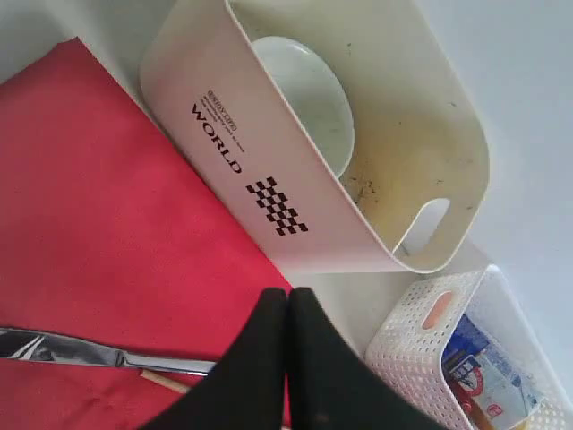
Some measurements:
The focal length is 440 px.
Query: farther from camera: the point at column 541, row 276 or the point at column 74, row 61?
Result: the point at column 541, row 276
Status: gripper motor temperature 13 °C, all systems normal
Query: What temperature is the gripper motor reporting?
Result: The gripper motor is reporting 13 °C.
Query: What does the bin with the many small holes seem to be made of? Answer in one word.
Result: Plastic
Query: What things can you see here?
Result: Two pale bins, a red cloth, a metal utensil, a white round dish, some packages
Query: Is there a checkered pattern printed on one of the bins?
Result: Yes, there is
